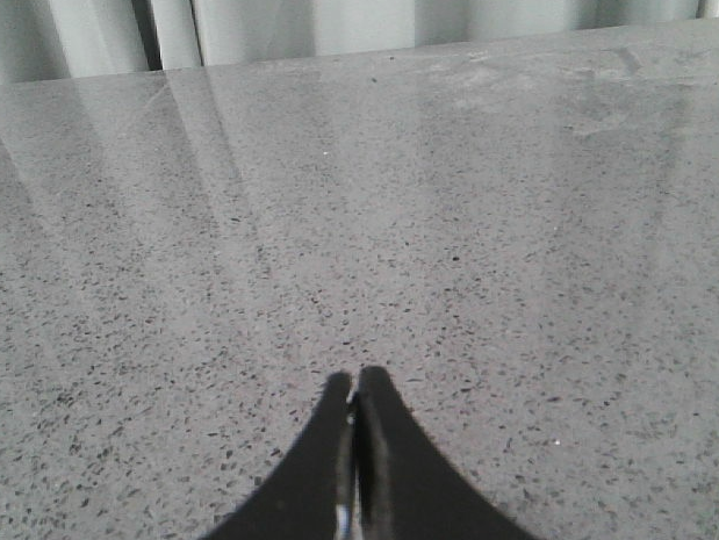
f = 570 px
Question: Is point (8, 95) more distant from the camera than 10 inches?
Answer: yes

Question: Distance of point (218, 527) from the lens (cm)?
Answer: 6.6 centimeters

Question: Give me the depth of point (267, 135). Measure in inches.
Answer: 16.6 inches

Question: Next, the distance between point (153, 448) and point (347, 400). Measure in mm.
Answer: 114 millimeters

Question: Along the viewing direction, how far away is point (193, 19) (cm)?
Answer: 58.9 centimeters

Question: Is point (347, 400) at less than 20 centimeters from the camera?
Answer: yes

